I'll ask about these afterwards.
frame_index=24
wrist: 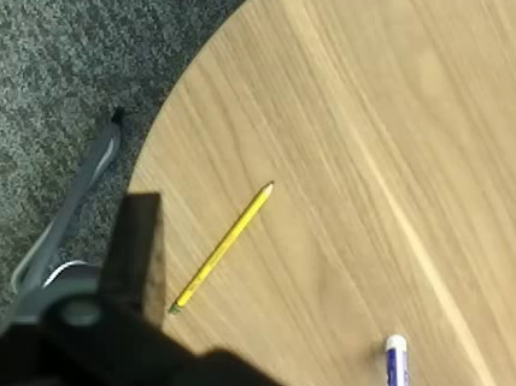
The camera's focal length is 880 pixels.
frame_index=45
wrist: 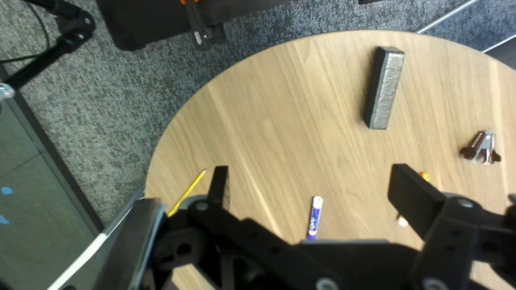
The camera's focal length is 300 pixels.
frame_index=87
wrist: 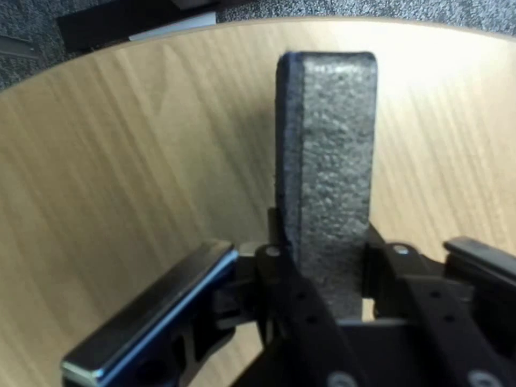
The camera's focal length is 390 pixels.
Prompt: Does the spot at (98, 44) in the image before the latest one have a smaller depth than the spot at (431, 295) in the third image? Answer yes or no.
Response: no

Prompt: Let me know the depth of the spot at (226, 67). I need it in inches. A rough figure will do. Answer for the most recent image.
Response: 9 in

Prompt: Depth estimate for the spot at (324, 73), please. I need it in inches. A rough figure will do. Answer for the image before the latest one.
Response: 21 in

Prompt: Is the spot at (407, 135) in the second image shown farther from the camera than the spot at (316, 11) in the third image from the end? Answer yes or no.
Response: no

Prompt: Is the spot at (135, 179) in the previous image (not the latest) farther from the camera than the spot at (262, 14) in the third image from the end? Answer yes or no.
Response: yes

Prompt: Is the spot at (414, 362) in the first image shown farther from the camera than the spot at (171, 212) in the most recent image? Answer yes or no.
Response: yes

